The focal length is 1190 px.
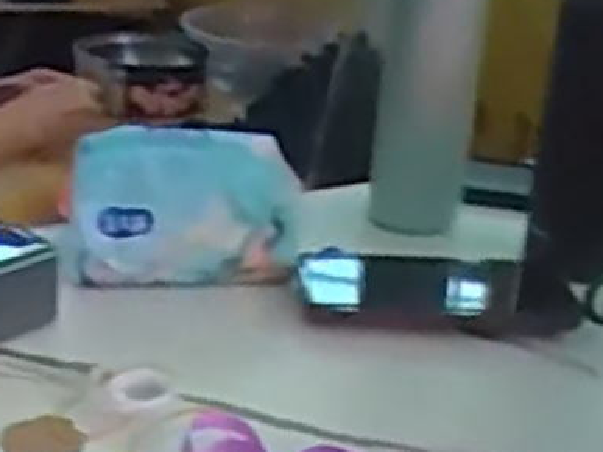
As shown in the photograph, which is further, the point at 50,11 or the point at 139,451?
the point at 50,11

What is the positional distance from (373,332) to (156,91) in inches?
34.45

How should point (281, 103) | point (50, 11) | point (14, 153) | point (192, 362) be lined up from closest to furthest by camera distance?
point (192, 362), point (14, 153), point (281, 103), point (50, 11)

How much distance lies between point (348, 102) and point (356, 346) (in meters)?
0.740

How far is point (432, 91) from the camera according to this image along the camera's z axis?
2.838 feet

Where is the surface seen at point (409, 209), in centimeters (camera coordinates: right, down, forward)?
(8.0, -1.2, 90.8)

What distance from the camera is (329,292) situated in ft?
2.454

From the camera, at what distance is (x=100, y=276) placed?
743 millimetres

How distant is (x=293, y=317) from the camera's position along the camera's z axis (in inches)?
28.64

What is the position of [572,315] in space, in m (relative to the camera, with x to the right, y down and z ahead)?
(0.163, 0.054, 0.739)

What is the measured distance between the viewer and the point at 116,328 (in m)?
0.735

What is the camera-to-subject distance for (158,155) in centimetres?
73.1

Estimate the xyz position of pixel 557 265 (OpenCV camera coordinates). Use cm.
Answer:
(16.9, 2.6, 81.2)

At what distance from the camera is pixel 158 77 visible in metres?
1.549

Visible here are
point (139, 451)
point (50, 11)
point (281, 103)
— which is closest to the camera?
point (139, 451)

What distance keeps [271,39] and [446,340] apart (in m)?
0.985

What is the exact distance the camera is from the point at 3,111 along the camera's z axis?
1322 mm

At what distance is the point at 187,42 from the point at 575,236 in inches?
39.49

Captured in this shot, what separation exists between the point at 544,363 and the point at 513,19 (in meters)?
0.716

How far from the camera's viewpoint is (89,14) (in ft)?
7.627

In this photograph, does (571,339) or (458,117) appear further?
(458,117)

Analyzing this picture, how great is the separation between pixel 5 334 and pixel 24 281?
0.120ft
